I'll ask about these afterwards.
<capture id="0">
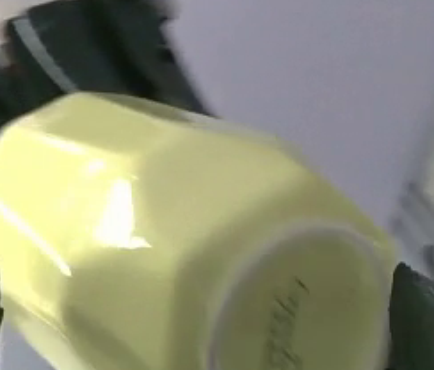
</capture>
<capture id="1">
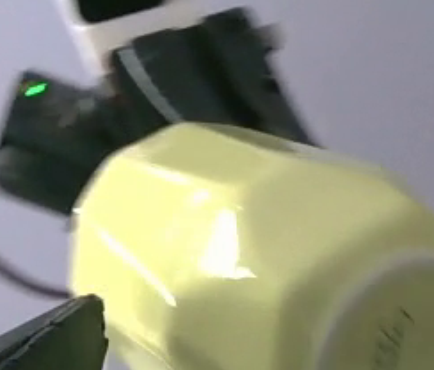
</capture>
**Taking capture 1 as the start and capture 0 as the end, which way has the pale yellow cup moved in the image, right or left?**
left

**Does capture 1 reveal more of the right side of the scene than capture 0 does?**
no

